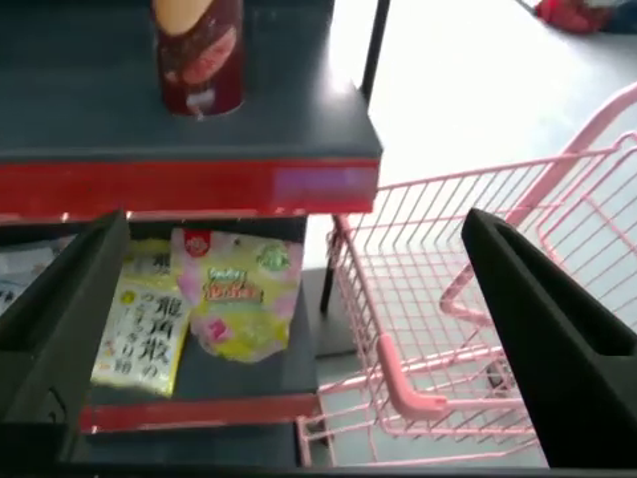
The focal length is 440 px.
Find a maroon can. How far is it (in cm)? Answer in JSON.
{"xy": [198, 53], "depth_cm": 28.2}
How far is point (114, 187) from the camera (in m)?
0.294
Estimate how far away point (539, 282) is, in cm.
9.6
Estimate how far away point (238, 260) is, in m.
0.553
